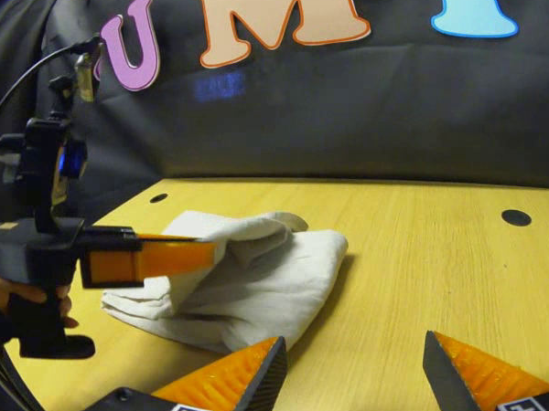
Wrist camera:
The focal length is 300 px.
Query: What's the depth of the trousers at column 248, row 286 in this frame (m)? Reply in plain English.
Result: 0.332 meters or so.
Query: Range to the spot at column 542, row 259 (m)? Reply in plain English.
Result: I'd estimate 0.269 meters.
Query: What distance is the spot at column 491, row 106 from the camera at (m)? Reply in plain English.
Result: Around 0.408 meters.
Query: i need the depth for the spot at column 209, row 126
Answer in m. Reply in plain English.
Result: About 0.728 meters from the camera.
Query: Between the spot at column 477, row 312 and the spot at column 321, row 113, what's closest to the camera? Reply in plain English.
Result: The spot at column 477, row 312 is the nearer one.
